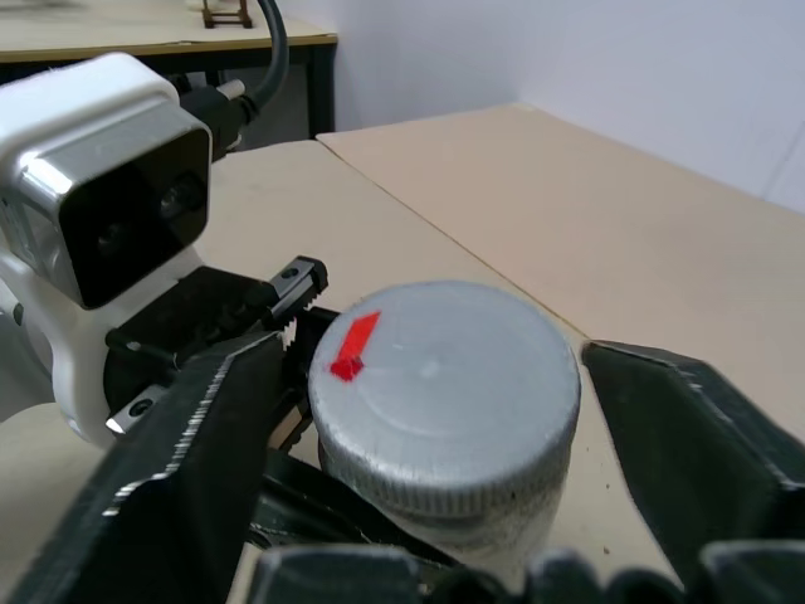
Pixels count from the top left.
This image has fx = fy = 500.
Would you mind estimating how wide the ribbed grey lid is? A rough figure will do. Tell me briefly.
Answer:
0.05 m or so.
